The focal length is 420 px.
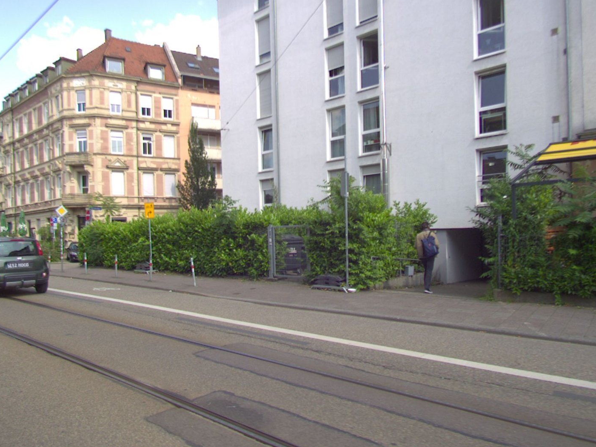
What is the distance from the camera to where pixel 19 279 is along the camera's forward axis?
966cm

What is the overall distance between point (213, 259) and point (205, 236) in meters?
1.03

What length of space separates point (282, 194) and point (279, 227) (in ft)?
24.6

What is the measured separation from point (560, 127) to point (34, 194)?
44252 mm

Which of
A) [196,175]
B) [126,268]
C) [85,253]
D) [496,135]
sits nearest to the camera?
[496,135]

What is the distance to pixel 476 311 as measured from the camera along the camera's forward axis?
8.56 meters

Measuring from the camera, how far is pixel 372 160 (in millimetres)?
17861

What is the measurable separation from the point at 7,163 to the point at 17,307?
46.4 meters

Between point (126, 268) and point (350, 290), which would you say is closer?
point (350, 290)

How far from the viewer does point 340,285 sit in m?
11.4

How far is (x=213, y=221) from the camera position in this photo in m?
15.9

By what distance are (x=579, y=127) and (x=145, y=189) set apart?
33693 mm

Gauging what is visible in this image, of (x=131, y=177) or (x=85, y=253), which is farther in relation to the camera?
(x=131, y=177)

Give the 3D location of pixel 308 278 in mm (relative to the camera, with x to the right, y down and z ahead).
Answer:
(285, 1601, 12586)

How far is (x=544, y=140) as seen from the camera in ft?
46.5

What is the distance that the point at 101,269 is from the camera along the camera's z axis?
67.0ft

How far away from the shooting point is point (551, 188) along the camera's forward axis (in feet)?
35.1

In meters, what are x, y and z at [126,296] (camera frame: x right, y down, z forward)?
(-4.81, 1.99, 11.60)

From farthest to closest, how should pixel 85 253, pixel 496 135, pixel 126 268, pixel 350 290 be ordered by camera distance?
pixel 85 253
pixel 126 268
pixel 496 135
pixel 350 290

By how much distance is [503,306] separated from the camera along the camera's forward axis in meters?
8.92

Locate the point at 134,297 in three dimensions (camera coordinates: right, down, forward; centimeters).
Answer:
(-442, 195, 1118)

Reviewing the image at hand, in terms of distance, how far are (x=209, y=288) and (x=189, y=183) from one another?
2410 centimetres

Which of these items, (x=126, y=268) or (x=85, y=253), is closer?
(x=126, y=268)
